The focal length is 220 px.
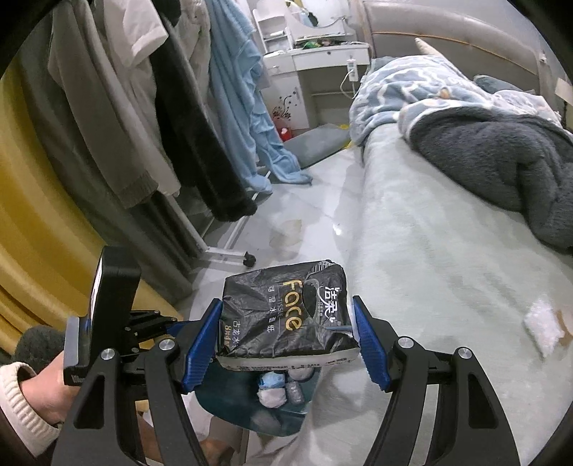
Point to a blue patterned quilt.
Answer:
[405, 90]

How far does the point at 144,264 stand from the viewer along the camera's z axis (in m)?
0.618

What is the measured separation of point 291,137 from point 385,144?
1155 millimetres

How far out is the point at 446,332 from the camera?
148mm

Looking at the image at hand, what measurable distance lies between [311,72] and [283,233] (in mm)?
1259

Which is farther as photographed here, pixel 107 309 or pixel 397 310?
pixel 397 310

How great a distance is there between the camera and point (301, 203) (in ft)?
3.327

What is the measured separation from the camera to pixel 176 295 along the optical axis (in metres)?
0.767

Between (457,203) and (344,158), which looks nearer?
(457,203)

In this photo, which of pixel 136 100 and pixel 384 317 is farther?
pixel 136 100

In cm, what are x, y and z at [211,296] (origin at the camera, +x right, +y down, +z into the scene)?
(-27.9, 20.9, 77.9)

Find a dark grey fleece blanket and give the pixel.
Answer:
(501, 154)

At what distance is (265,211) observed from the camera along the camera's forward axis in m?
1.035

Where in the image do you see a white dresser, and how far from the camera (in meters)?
(322, 65), 1.027 meters

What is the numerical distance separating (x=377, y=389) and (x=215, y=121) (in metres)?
1.025

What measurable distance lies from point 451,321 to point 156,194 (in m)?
0.828

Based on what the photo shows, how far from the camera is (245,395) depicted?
1.498ft

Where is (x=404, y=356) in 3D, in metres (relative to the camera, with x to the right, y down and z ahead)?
(0.043, 0.042, 0.064)

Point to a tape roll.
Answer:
(564, 323)

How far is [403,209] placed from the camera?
265mm

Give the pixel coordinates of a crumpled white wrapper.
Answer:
[543,324]

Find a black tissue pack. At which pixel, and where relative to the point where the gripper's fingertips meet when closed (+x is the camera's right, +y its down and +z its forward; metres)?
(287, 315), offset (0.000, 0.000, -0.025)

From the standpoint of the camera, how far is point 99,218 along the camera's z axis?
0.442m
